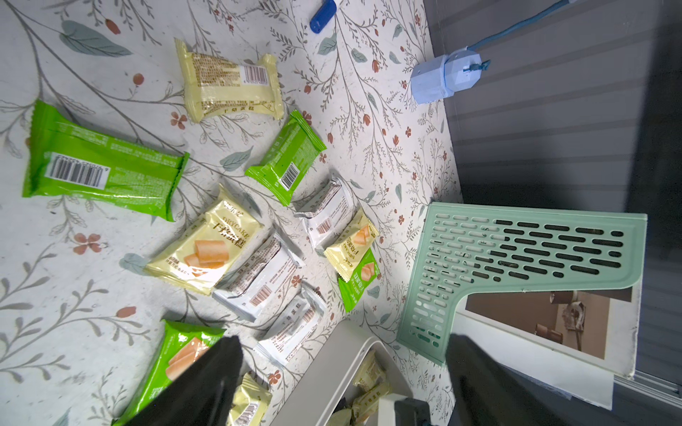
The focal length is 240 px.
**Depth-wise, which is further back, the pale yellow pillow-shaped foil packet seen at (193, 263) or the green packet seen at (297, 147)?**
the green packet

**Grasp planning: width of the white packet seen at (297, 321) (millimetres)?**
42 millimetres

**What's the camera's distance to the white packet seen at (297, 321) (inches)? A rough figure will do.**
10 inches

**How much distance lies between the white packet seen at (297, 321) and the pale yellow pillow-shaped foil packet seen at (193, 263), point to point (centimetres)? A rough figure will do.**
13 centimetres

